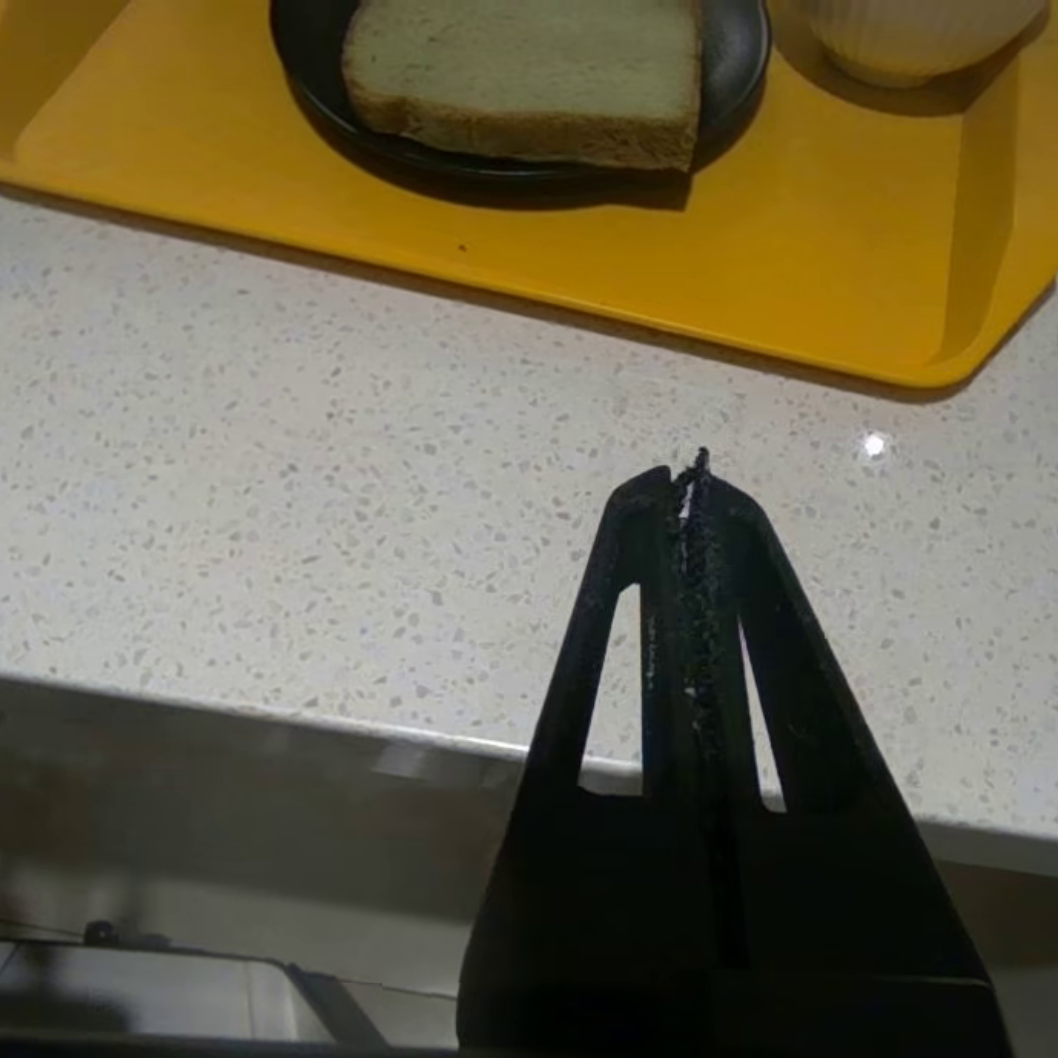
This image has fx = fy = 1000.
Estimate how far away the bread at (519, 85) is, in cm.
34.3
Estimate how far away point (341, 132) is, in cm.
35.7
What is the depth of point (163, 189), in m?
0.362
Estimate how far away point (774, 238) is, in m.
0.366
